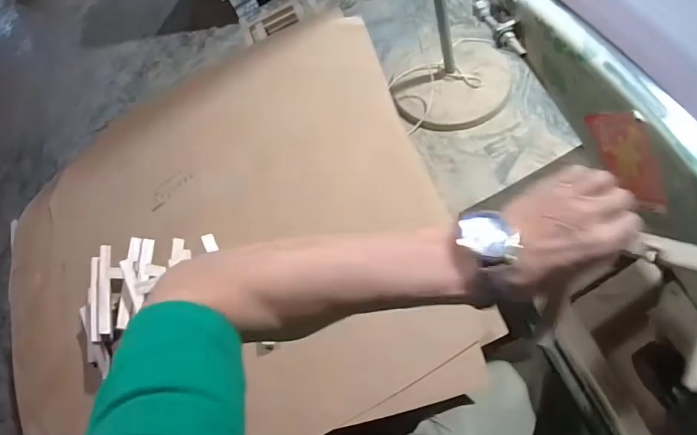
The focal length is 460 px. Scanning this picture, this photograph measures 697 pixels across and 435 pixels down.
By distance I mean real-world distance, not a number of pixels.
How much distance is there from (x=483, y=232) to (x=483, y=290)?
3.9 cm

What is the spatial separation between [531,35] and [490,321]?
40.8 centimetres

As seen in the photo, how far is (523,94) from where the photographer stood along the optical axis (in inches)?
53.69

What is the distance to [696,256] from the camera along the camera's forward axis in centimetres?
28.2

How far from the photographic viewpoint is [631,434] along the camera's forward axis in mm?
453

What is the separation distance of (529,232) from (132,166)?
929 millimetres

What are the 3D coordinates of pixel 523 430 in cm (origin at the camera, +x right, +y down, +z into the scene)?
(23.1, 30.2, 55.3)

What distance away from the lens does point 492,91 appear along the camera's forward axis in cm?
139.6

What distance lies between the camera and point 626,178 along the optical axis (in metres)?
0.520

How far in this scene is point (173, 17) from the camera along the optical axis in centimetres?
230.8

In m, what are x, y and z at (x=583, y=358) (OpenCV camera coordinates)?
(0.300, 0.193, 0.524)

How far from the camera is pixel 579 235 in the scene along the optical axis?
28.7 cm

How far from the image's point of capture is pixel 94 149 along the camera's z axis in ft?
3.618

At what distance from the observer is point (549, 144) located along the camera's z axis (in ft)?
4.044

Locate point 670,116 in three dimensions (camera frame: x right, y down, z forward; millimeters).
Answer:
(360, -108, 413)
